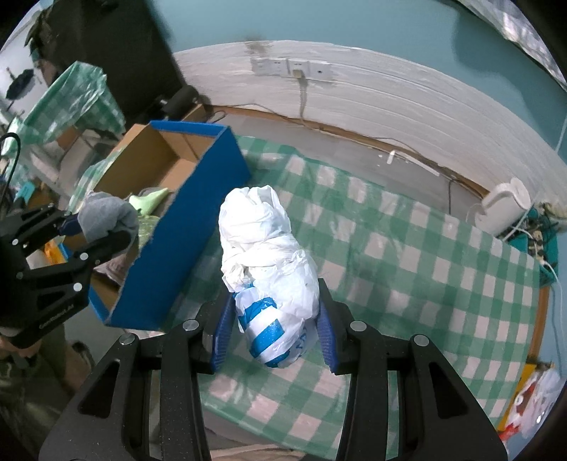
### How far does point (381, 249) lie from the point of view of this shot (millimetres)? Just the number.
286

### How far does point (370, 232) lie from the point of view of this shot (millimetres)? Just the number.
296

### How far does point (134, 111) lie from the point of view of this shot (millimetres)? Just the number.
816

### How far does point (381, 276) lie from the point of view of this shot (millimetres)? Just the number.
274

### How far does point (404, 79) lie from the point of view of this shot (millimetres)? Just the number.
488

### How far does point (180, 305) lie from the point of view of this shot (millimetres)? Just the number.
280

